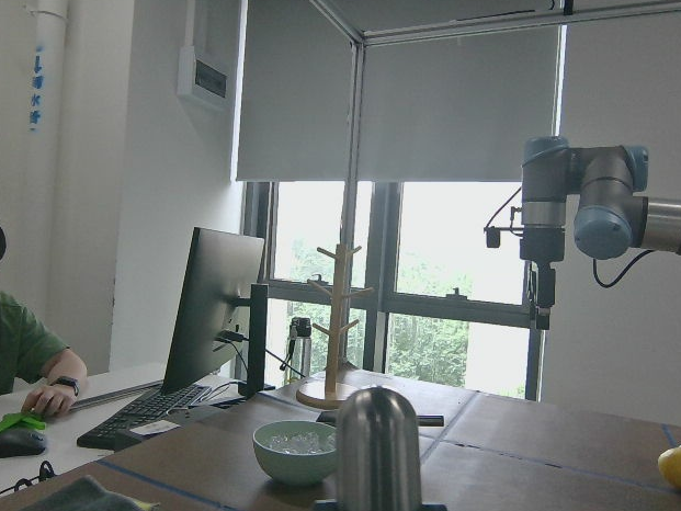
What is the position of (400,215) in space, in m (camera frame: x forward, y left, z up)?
(2.769, -0.328, 0.218)

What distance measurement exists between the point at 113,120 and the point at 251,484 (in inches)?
77.52

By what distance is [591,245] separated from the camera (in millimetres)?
737

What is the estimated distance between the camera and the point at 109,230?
2204 mm

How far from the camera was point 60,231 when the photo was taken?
2292 millimetres

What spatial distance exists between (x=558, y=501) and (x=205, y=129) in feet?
8.15

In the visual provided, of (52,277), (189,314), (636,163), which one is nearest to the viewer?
(636,163)

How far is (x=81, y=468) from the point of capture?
0.70 metres

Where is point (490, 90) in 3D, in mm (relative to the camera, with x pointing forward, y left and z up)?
(2433, -716, 787)

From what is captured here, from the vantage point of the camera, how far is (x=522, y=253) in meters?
0.89

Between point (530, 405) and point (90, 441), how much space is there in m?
0.96

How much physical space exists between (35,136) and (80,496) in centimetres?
209.0

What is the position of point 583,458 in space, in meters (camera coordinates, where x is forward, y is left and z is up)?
(0.868, -0.418, -0.349)

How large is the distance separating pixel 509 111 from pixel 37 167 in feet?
7.02

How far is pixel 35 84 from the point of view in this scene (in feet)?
7.33

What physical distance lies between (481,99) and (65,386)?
2105mm

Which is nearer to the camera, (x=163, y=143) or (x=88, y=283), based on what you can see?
(x=88, y=283)

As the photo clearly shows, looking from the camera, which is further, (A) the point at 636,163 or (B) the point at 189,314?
(B) the point at 189,314

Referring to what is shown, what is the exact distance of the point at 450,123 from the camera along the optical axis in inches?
98.99

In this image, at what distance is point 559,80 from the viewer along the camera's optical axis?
7.573ft

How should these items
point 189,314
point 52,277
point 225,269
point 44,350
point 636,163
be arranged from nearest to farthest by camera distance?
1. point 636,163
2. point 189,314
3. point 225,269
4. point 44,350
5. point 52,277

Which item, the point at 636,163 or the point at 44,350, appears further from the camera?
the point at 44,350

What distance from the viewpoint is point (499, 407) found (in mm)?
1147
